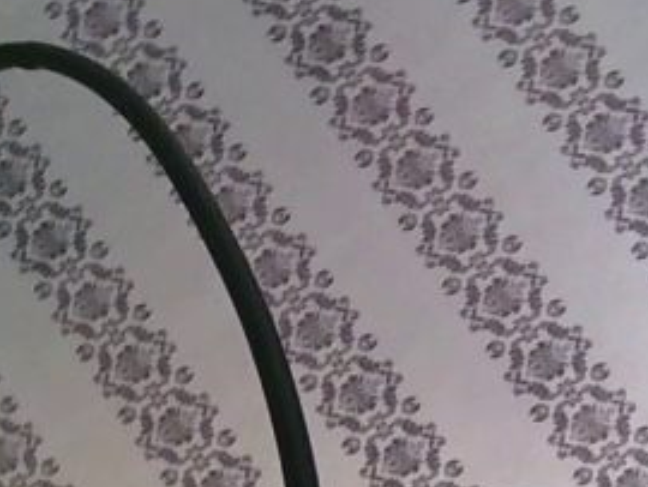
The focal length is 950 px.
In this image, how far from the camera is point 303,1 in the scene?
0.739 metres

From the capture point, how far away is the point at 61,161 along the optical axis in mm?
749

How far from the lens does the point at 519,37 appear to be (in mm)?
730

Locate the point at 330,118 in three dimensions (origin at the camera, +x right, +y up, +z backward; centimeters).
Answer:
(0.4, 9.6, -73.7)

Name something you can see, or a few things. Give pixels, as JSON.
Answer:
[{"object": "black cable", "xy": [32, 53]}]

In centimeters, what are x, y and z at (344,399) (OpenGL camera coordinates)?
(1.6, -12.2, -73.4)

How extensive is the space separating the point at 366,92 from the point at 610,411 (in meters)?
0.309

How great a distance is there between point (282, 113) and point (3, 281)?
0.851 ft

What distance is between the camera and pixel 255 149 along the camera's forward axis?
0.740 metres

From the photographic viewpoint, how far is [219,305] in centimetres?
74.0

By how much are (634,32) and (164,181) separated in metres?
0.378

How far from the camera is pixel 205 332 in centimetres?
74.0

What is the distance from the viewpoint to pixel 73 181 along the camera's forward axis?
74.8 centimetres

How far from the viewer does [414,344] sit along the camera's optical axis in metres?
0.732

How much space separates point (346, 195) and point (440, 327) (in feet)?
0.410
